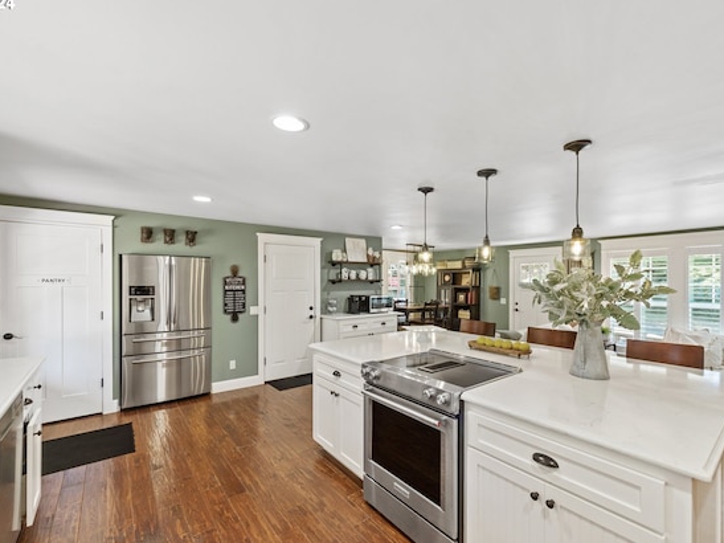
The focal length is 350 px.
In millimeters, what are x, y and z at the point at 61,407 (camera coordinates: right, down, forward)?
(-3083, 1398, 3747)

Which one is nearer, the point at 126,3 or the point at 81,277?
the point at 126,3

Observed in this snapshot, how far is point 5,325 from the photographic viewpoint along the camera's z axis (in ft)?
11.4

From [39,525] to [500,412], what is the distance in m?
2.80

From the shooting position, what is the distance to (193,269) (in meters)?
4.38

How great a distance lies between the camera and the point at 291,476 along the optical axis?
2651mm

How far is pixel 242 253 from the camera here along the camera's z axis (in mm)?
4873

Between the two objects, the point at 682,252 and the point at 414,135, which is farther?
the point at 682,252

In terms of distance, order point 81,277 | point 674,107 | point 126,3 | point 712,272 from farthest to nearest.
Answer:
point 712,272 > point 81,277 > point 674,107 > point 126,3

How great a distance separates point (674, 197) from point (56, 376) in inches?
248

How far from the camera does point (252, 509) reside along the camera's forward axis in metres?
2.29

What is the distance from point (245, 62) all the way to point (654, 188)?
3258 mm

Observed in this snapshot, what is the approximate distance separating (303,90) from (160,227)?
3511 mm

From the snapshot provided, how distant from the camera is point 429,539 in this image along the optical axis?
1.84 m

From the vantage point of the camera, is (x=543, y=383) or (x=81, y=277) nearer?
(x=543, y=383)

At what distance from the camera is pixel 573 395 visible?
164 cm

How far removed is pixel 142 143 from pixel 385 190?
5.80 ft

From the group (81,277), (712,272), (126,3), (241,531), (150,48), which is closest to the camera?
(126,3)

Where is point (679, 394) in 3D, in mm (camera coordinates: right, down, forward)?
(1551, 597, 1627)

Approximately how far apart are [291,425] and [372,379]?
1758 mm

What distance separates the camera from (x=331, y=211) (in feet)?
13.2

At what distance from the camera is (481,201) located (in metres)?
3.46

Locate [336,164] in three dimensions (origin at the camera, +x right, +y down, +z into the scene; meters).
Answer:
(-0.17, -0.73, 2.43)
